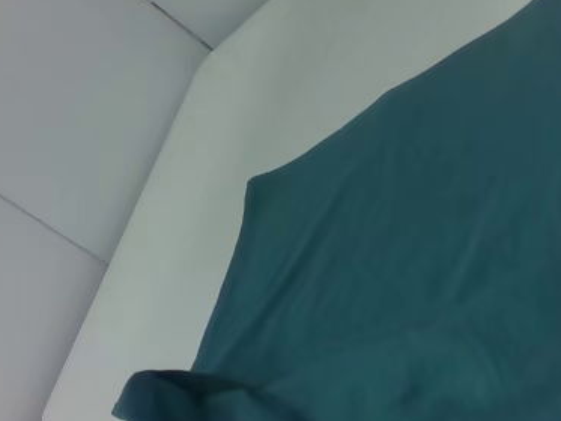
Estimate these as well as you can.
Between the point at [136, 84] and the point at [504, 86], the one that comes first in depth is the point at [504, 86].
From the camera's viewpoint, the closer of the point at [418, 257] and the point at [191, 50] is the point at [418, 257].
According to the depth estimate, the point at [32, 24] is 120 centimeters from the camera.
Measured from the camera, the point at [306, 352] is 59 centimeters away.
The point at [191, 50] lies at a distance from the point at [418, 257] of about 89 centimeters.
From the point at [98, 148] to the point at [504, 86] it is 74 centimeters.
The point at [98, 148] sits 122 centimeters from the camera.
